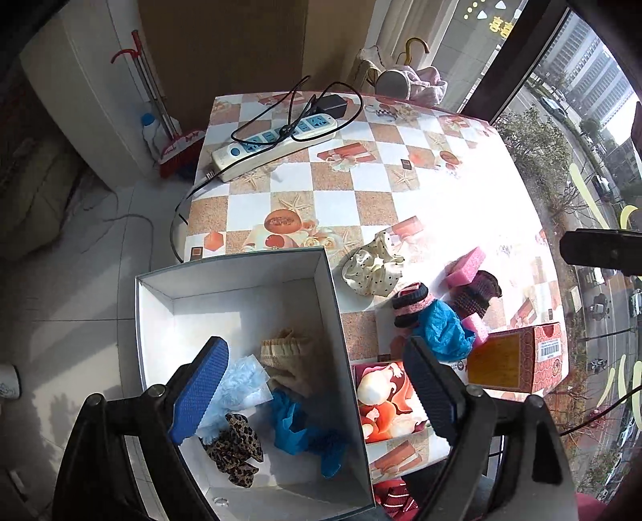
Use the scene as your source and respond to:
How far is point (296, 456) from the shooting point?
0.250m

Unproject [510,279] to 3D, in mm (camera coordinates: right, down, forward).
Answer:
(375, 13, 364)

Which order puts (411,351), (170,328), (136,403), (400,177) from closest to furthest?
(136,403)
(411,351)
(170,328)
(400,177)

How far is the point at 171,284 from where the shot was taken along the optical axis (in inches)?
9.78

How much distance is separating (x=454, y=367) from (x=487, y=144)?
58.9 centimetres

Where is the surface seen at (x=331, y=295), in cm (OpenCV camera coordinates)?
(1.5, 2.1, 23.2)

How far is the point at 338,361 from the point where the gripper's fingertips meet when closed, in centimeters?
12.6

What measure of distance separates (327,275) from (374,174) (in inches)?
9.68

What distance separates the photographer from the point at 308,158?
1.266 ft

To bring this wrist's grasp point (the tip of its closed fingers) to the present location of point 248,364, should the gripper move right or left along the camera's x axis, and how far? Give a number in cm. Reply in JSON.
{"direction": "left", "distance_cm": 7.2}

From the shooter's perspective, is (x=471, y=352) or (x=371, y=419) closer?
(x=371, y=419)

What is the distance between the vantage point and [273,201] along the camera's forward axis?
35.4 centimetres

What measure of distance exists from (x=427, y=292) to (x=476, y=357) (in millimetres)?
123

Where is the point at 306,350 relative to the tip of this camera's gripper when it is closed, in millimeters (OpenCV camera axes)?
(-9, 51, 133)

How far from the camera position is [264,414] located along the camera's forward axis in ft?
0.859

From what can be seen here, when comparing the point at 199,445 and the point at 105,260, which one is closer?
the point at 199,445

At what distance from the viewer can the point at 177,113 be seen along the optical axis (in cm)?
80.9

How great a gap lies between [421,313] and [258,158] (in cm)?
32.3

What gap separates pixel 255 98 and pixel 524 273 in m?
0.672

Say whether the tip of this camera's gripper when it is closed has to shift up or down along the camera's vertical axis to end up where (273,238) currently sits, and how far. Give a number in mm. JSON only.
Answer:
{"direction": "up", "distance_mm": 83}

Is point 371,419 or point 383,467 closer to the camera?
point 371,419

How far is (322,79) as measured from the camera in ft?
2.375

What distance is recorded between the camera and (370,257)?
0.308 meters

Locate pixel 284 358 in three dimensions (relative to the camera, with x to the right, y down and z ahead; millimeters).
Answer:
(-33, 92, 256)

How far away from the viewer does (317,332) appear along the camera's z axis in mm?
304

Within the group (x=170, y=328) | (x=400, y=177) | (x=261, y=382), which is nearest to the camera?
(x=261, y=382)

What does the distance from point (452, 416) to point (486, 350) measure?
26.8 centimetres
